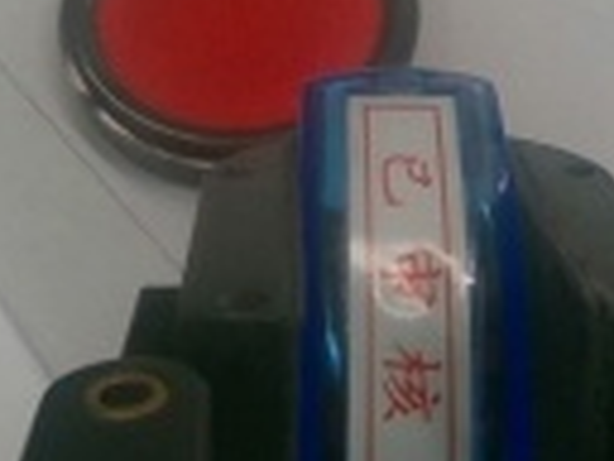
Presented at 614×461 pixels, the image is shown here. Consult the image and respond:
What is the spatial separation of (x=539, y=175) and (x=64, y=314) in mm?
113

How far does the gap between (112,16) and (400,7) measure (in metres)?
0.055

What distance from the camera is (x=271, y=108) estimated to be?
0.189m

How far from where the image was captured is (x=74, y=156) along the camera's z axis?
199mm

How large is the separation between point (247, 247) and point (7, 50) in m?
0.141

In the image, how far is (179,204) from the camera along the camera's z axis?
195mm

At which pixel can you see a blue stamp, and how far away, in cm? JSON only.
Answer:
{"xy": [410, 328], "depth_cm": 8.6}

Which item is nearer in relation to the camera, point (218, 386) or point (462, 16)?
point (218, 386)

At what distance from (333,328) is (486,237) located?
15 mm

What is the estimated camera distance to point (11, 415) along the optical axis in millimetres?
179

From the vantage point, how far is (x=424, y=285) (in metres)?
0.087

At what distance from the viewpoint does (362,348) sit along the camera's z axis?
8.5 cm

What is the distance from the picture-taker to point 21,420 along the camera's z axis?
0.178m

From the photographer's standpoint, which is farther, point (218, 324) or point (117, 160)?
point (117, 160)

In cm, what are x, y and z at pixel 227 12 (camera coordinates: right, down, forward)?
(-1.5, -4.2, 19.8)

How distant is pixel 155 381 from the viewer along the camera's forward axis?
7.3cm

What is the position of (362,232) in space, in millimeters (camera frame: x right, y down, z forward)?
(5, 0, 88)
